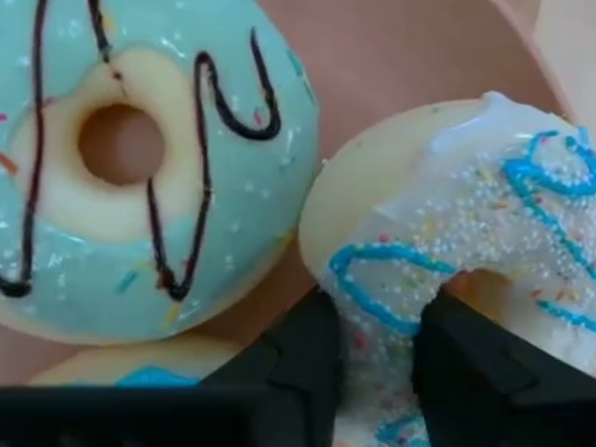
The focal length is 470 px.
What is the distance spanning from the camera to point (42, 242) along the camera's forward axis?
9.1 cm

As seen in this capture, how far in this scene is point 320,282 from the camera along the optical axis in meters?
0.087

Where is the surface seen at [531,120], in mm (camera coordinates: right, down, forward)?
(44, -19, 85)

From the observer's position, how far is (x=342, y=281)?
0.082 metres

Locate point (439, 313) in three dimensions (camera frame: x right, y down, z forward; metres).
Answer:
(0.025, 0.016, 0.082)

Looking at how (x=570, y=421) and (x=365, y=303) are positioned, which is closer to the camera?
(x=570, y=421)

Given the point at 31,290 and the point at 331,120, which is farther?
the point at 331,120

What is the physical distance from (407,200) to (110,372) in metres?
0.067

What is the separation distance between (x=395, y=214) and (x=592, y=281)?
0.144 ft

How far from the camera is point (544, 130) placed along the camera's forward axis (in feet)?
0.275

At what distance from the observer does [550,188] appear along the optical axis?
0.266 feet

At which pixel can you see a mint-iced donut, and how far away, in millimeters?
(93, 142), 108 millimeters

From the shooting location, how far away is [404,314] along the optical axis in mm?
81

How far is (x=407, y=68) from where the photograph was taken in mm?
119

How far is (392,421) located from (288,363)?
3.3 cm

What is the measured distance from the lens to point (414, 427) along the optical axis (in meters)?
0.086
